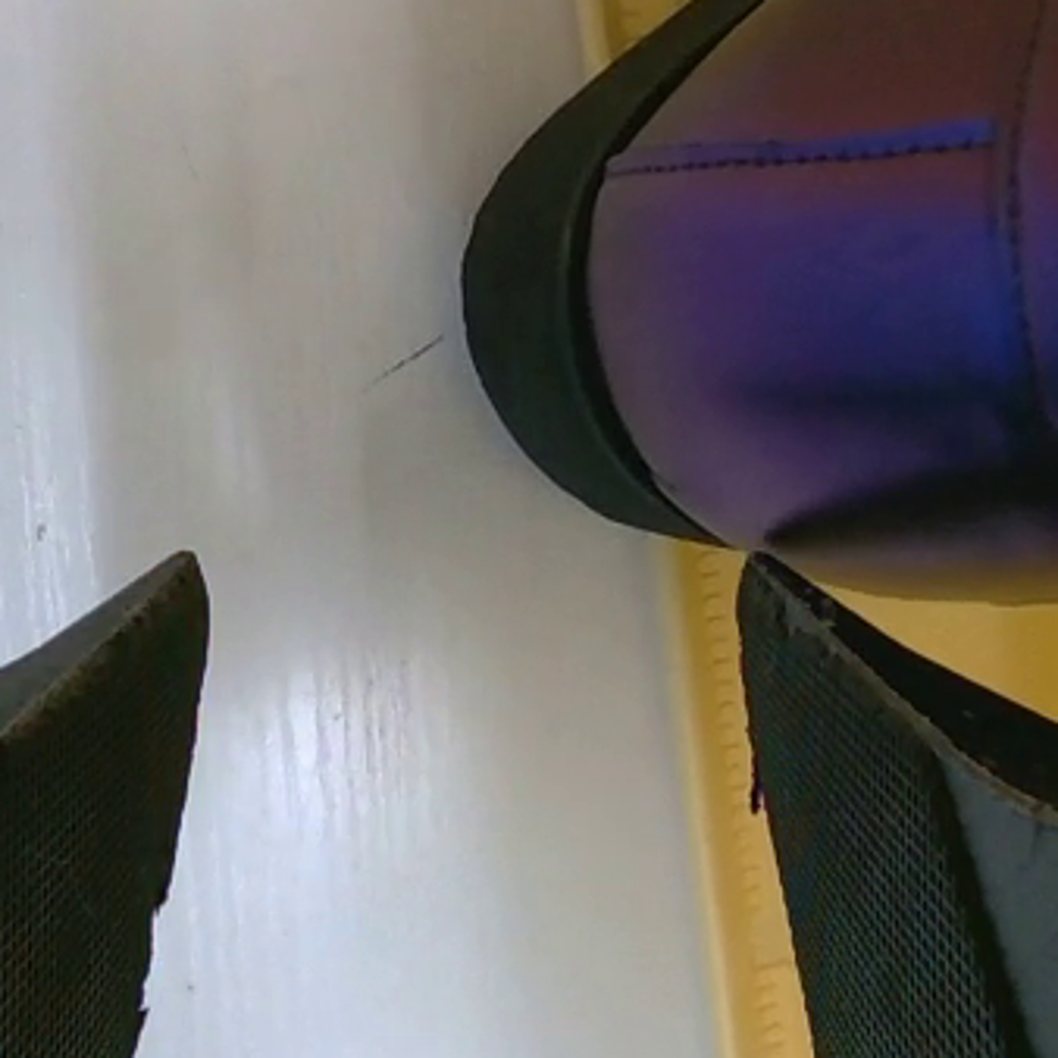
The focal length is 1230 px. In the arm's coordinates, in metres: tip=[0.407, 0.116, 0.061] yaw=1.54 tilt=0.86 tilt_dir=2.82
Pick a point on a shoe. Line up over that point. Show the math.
Shoe: at (1022, 251)
Going straight down, the gripper lands at: (370, 528)
Offset right in the image ~ 0.032 m
Offset up in the image ~ 0.036 m
Image right, in the arm's axes = (cos(yaw), sin(yaw)) = (cos(1.54), sin(1.54)) = (0.031, 1.000)
Image up, in the arm's axes = (-sin(yaw), cos(yaw)) = (-1.000, 0.031)
Move = offset right * image right + offset up * image up = 0.032 * (0.031, 1.000) + 0.036 * (-1.000, 0.031) = (-0.035, 0.033) m
Goal = tip + move = (0.407, 0.116) + (-0.035, 0.033) = (0.372, 0.149) m
Length of the move = sqrt((-0.035)**2 + 0.033**2) = 0.048 m
Lined up before the move (within 0.02 m)? 0.048 >= 0.02, so no
